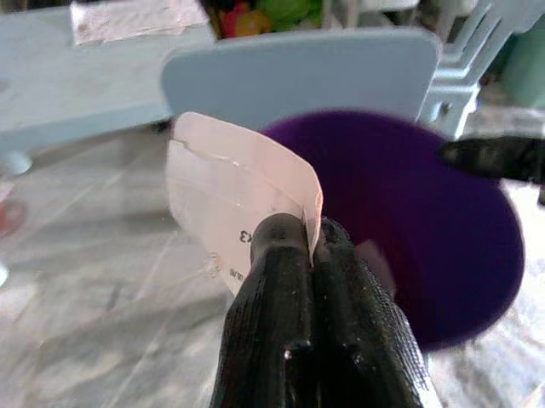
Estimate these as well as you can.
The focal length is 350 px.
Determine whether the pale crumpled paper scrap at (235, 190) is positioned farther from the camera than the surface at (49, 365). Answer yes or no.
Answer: No
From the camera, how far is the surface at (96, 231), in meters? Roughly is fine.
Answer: 1.04 meters
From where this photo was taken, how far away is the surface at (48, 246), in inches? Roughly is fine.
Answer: 40 inches
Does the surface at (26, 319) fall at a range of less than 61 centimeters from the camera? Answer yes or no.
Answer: No
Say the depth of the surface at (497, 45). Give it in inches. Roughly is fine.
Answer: 37 inches
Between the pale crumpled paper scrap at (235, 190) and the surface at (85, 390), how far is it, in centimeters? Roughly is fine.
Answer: 90 centimeters
